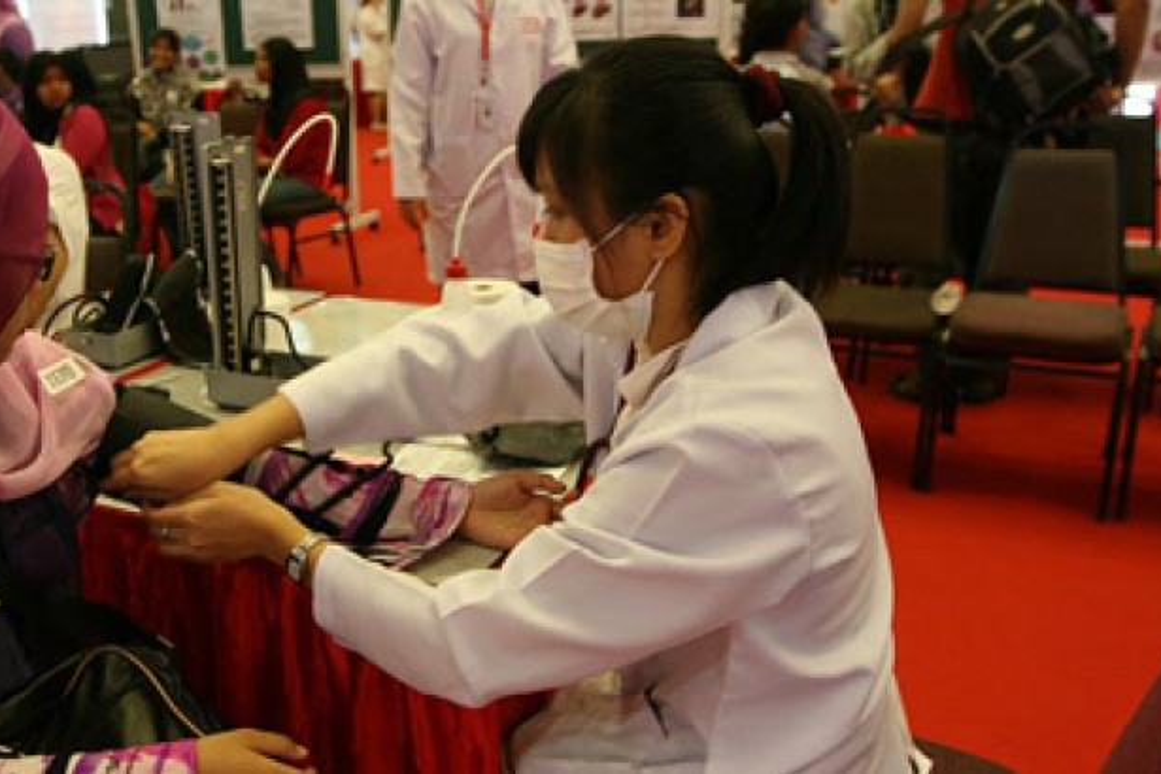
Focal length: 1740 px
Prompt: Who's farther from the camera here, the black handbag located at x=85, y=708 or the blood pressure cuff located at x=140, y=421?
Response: The blood pressure cuff

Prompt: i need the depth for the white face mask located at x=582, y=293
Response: 145.3 centimeters

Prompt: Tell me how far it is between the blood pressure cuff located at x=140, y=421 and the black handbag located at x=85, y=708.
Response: 36.7 centimeters

